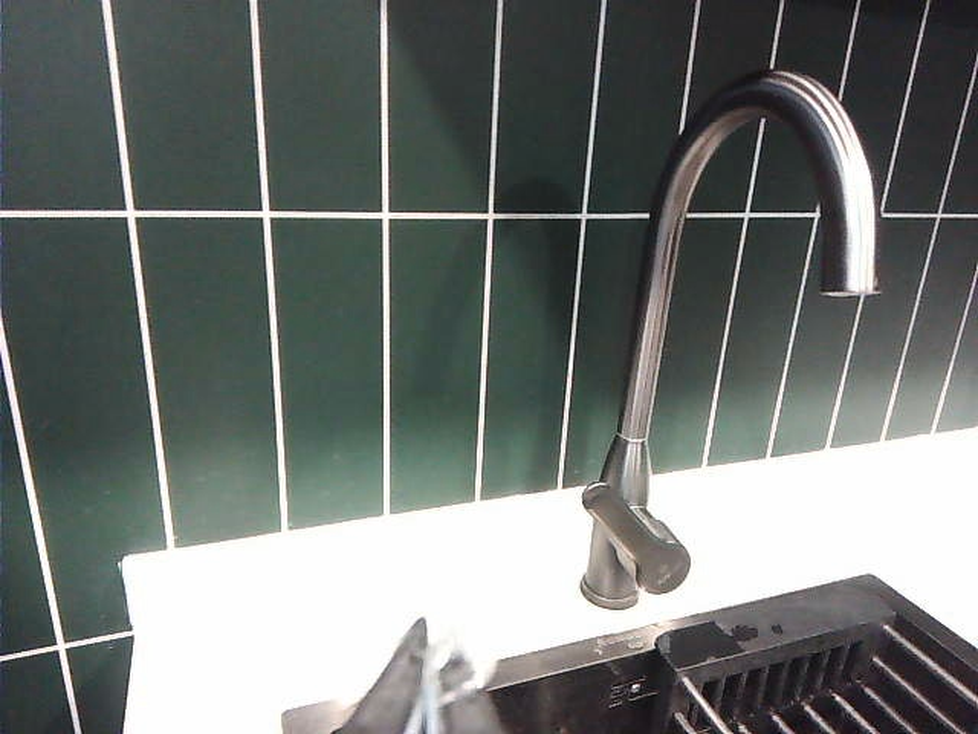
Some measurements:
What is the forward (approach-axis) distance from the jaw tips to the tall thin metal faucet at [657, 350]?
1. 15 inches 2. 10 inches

1.

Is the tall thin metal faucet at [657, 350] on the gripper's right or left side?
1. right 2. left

1.

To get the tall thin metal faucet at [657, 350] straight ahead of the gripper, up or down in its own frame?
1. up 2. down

2.

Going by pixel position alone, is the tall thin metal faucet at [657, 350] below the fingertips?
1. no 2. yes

1.

